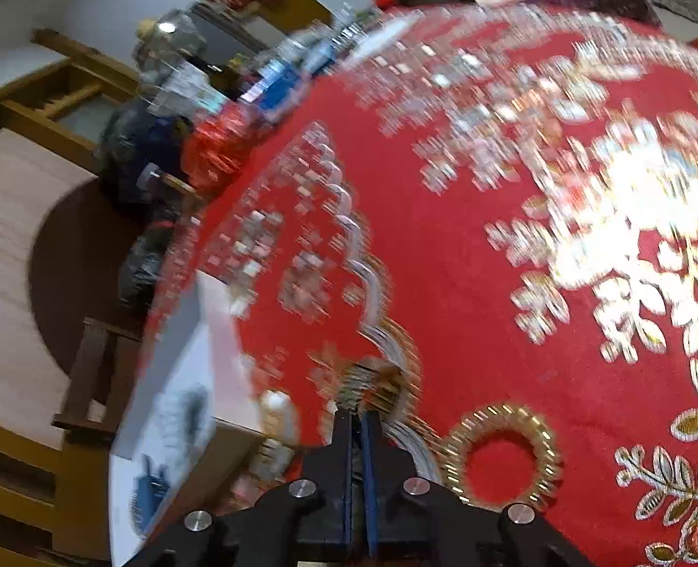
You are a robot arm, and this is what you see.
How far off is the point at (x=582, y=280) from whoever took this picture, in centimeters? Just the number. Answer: 9.9
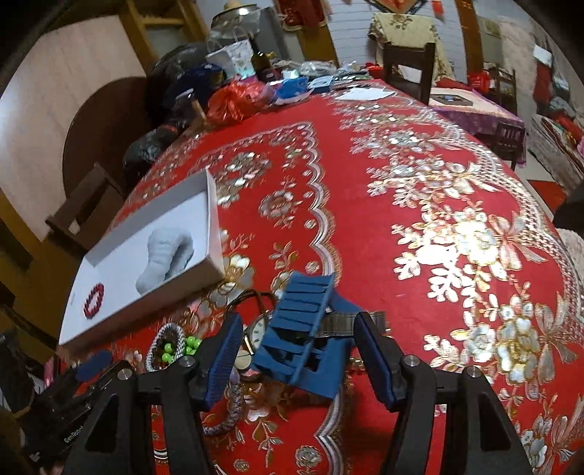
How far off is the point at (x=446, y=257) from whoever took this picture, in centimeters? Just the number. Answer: 15.7
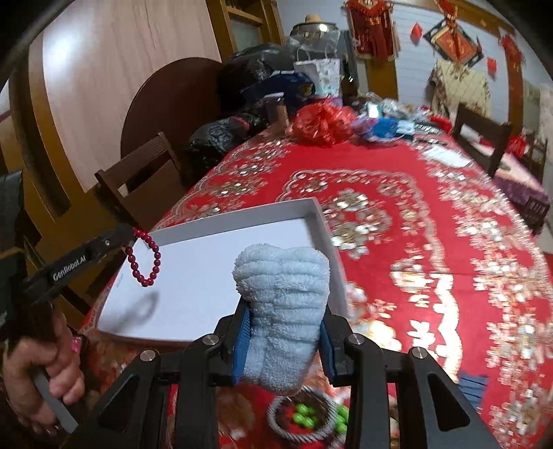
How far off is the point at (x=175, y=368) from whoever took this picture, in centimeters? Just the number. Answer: 6.4
